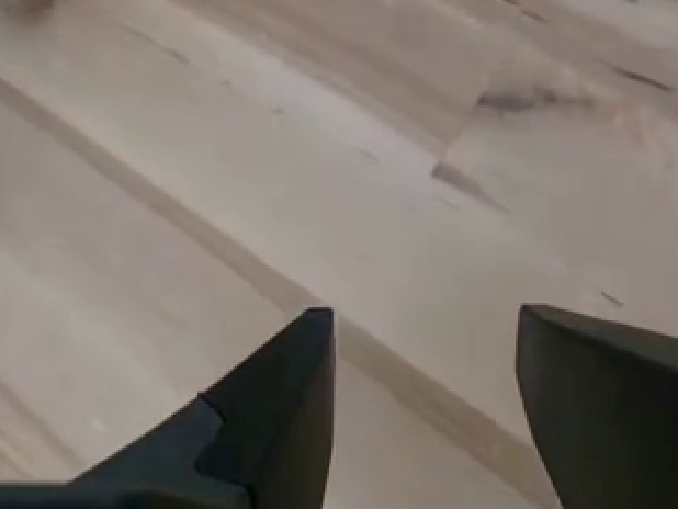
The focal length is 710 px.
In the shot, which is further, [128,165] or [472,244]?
[128,165]

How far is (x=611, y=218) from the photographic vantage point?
17.7 centimetres

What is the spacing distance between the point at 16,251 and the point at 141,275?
0.140ft

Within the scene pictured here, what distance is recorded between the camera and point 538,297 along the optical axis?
0.593 feet

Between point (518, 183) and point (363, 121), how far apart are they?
4.5 centimetres

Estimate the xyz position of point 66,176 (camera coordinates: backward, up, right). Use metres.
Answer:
(-0.215, 0.024, -0.082)

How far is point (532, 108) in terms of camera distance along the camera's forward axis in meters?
0.18

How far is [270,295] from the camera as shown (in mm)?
198

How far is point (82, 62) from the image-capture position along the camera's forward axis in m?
0.21

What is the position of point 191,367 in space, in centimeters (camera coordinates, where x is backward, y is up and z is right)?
(-20.2, -3.1, -4.1)

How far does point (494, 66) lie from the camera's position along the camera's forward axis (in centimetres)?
18.6

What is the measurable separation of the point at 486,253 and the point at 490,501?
0.204 feet

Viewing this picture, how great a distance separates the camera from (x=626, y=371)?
3.06 inches

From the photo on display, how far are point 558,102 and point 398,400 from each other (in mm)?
88

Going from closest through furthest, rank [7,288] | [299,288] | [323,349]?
[323,349] < [299,288] < [7,288]

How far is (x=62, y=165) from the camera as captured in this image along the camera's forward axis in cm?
21.5

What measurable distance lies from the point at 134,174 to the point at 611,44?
137 mm

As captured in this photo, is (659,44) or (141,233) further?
(141,233)

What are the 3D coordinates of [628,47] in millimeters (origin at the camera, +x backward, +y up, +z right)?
(-178, 53, 75)

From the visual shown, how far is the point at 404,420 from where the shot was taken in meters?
0.19

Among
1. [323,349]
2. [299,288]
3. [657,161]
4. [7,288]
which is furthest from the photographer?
[7,288]

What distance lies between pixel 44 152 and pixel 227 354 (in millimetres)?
85
